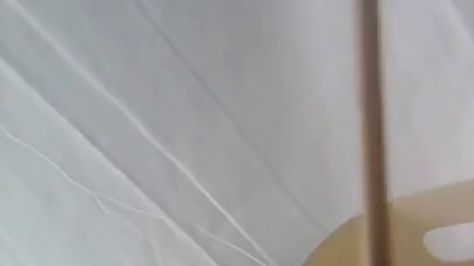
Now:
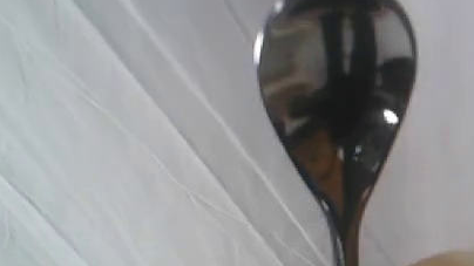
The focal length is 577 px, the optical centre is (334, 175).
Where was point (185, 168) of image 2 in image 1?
[89, 169]
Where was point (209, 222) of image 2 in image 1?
[123, 226]
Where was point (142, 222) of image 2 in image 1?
[46, 240]
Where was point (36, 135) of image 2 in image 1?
out of view
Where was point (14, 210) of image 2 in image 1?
out of view
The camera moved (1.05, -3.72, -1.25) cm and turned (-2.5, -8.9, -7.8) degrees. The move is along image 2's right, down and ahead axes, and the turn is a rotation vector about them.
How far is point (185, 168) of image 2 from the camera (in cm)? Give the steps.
Match in image 1: (89, 169)
Lens distortion: small
Without the rotation = (89, 169) rotated by (2.5, 8.9, 7.8) degrees = (193, 119)
Disparity in y = 119 - 168 = -49 px
Pixels from centre = 119 - 175 = -56 px
Depth = (focal length * move down - pixels from centre * move ahead) / disparity = (577 * (-3.72) - (-56) * (-1.25)) / (-49) = (-2146.44 - 70) / (-49) = -2216.44 / (-49) = 45.2 cm
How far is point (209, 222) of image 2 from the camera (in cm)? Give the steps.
Match in image 1: (123, 226)
Lens distortion: small
Without the rotation = (123, 226) rotated by (2.5, 8.9, 7.8) degrees = (217, 177)
Disparity in y = 177 - 222 = -45 px
Pixels from centre = 177 - 175 = 2 px
Depth = (focal length * move down - pixels from centre * move ahead) / disparity = (577 * (-3.72) - 2 * (-1.25)) / (-45) = (-2146.44 - (-2.5)) / (-45) = -2143.94 / (-45) = 47.6 cm
